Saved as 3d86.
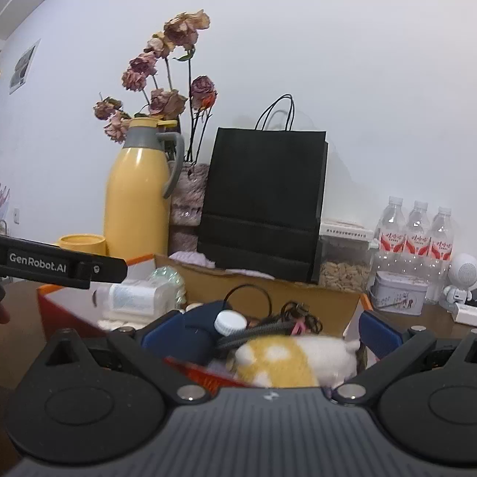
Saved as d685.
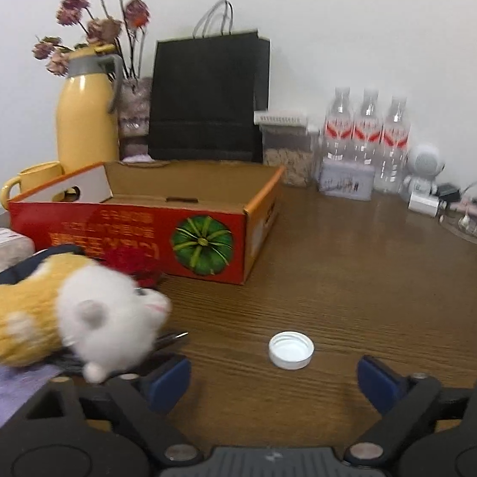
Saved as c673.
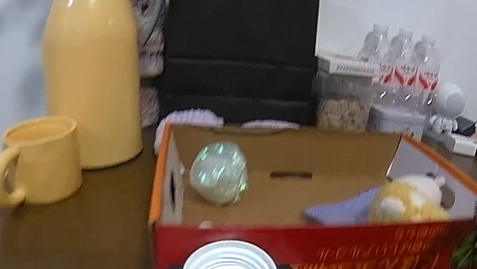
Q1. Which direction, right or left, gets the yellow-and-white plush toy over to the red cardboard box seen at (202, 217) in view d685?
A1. right

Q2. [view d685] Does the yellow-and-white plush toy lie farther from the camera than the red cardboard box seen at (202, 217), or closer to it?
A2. closer

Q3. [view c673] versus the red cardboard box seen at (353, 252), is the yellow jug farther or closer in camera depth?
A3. farther

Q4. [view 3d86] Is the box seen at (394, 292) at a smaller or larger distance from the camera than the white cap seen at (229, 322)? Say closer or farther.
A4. farther

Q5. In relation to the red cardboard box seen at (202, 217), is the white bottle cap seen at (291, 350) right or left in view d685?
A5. right

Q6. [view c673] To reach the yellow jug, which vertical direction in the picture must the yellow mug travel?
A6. up

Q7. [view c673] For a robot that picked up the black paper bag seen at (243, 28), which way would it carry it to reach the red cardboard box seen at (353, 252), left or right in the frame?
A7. right

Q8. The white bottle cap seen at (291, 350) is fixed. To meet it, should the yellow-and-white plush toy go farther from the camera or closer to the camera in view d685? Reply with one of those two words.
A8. farther

